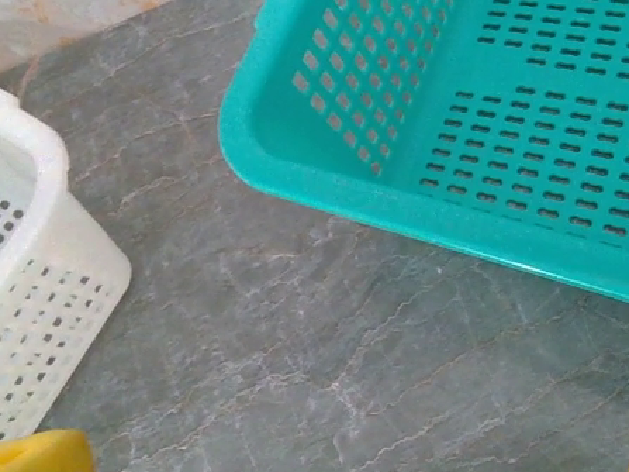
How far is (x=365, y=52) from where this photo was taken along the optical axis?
24.9 centimetres

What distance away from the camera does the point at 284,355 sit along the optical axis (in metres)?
0.278

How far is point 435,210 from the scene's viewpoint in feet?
0.533

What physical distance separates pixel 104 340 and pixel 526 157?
251 millimetres

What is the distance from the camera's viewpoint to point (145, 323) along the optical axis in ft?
1.032

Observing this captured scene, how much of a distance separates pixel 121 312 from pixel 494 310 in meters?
0.207

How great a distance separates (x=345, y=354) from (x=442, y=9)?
7.43 inches

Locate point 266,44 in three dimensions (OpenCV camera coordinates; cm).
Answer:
(-1.8, -7.2, 21.2)

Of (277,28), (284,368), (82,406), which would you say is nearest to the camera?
(277,28)

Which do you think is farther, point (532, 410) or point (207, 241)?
point (207, 241)

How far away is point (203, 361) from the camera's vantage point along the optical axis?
11.54 inches

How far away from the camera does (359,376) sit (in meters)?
0.261

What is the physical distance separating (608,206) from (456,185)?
0.072 m

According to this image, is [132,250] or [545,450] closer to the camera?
[545,450]

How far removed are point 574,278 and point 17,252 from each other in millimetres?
198

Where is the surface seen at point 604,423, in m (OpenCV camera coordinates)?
(0.120, 0.078, 0.216)

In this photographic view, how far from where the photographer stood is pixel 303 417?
0.864 feet

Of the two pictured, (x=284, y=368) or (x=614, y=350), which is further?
(x=284, y=368)

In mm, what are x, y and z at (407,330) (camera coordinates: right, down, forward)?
(45, 45, 260)

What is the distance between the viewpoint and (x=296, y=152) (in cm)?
22.0

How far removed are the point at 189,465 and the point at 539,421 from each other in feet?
0.555

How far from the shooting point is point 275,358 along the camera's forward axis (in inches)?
10.99

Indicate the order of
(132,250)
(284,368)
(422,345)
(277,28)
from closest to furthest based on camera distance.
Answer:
(277,28) → (422,345) → (284,368) → (132,250)
